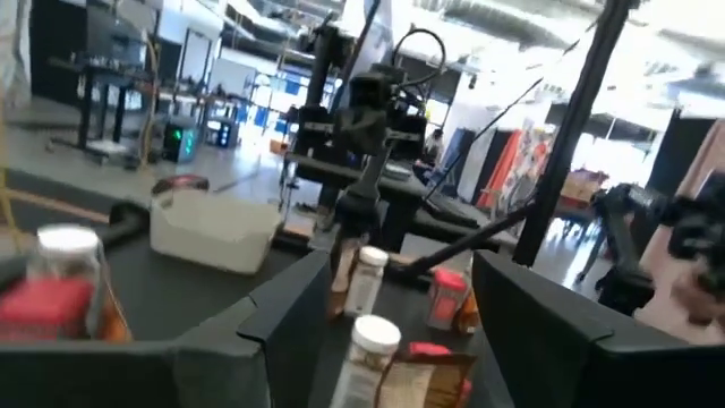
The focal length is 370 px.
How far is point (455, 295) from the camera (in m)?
0.600
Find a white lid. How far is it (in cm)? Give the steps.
Position in the image: (376, 333)
Opposite edges: (354, 329), (399, 340)
Size in pixels = √((399 - 354)² + (340 - 329)²) = 46 px
Physical size ≈ 4.3 cm
Distance = focal length × physical size / size in pixels = 370 × 4.3 / 46 = 34.6 cm
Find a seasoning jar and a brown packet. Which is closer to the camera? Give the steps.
Seasoning jar: pixel (368, 271), depth ≈ 54.8 cm
Brown packet: pixel (424, 379), depth ≈ 31.6 cm
Comparison: 31.6 < 54.8
Closer to the camera: brown packet
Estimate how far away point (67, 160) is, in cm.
369.1
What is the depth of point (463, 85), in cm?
487.1
